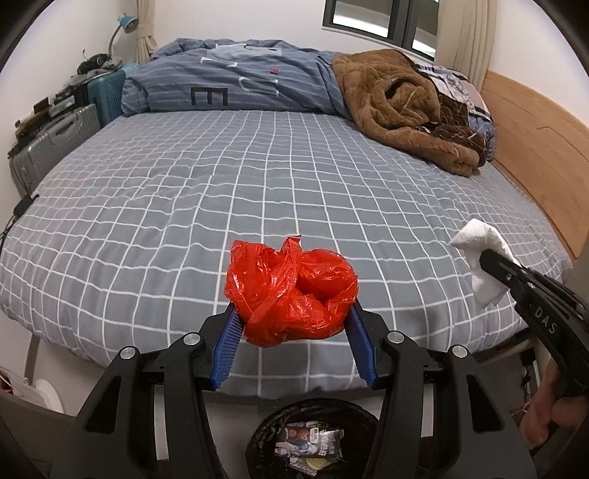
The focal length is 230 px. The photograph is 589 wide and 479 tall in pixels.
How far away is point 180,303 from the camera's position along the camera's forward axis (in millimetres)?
211

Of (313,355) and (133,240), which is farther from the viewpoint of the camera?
(133,240)

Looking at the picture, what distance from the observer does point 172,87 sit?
65.3 cm

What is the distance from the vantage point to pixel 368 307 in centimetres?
23.4

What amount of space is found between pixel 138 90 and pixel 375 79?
0.991m

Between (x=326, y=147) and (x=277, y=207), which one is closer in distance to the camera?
(x=277, y=207)

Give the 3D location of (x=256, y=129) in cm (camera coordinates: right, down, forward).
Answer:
(-10.9, -33.7, 61.4)

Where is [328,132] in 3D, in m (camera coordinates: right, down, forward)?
(0.116, -0.351, 0.663)

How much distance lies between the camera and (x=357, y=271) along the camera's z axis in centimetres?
26.6

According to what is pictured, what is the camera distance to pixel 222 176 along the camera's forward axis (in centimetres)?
38.5

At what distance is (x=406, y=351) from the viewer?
63mm

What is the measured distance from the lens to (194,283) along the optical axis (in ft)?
0.748

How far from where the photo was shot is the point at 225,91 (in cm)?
69.8

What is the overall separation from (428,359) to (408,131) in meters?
0.769

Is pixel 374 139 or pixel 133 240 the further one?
pixel 374 139

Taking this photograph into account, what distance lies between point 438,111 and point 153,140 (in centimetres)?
103.9

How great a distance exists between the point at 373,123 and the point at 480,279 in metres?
0.695
